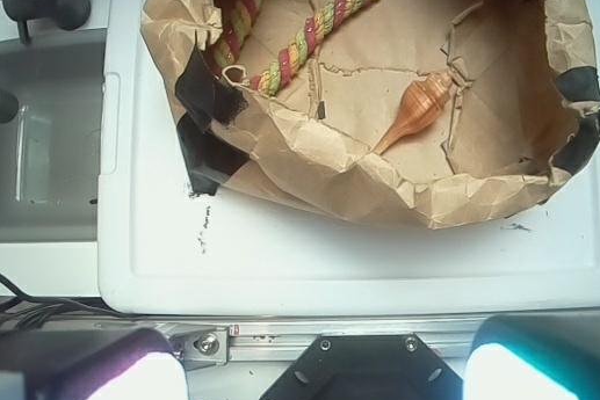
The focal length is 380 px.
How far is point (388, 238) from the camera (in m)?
0.29
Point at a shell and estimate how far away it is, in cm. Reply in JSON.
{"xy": [417, 107], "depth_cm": 27.8}
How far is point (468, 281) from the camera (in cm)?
28.2
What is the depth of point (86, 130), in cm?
30.0
